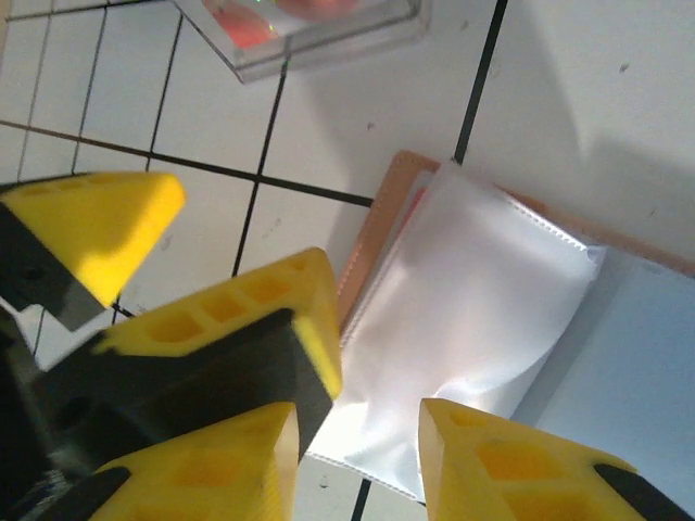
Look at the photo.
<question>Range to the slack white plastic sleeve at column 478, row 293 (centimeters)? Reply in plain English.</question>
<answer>Roughly 14.9 centimeters from the viewpoint.</answer>
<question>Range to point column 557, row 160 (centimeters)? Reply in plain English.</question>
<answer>Roughly 13.8 centimeters from the viewpoint.</answer>
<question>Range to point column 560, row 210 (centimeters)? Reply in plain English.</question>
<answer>Roughly 13.7 centimeters from the viewpoint.</answer>
